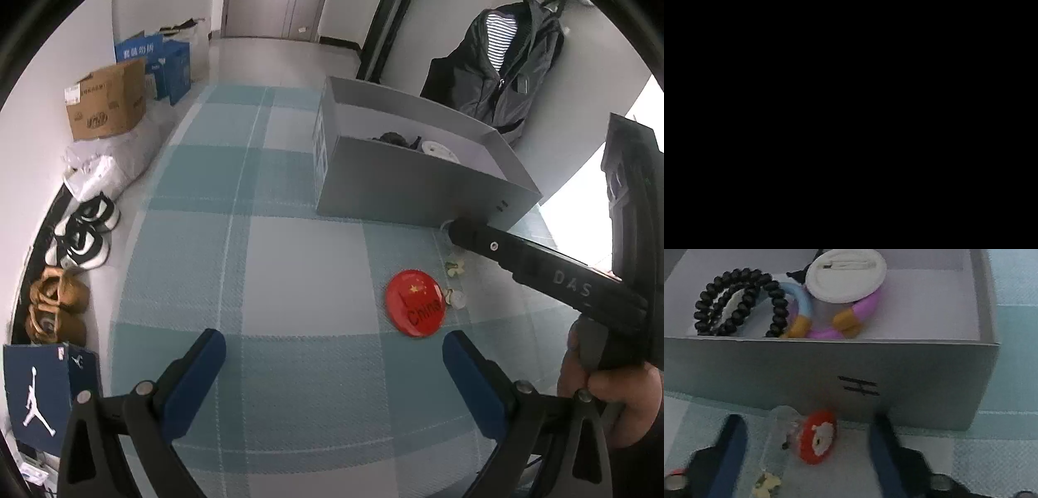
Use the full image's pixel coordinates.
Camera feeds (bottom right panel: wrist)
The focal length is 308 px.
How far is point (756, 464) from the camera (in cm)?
13.4
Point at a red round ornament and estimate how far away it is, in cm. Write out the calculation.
Position in the image: (818, 441)
Endpoints: (808, 464), (824, 410)
Size in pixels = √((824 − 808)² + (464 − 410)²) = 56 px
True size ≈ 2.3 cm
Depth = focal length × true size ÷ size in pixels = 308 × 2.3 ÷ 56 = 12.7 cm
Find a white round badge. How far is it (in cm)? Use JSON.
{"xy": [845, 274], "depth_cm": 15.2}
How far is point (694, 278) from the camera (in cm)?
20.5
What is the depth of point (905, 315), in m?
0.149
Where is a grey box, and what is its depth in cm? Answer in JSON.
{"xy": [751, 366], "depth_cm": 10.6}
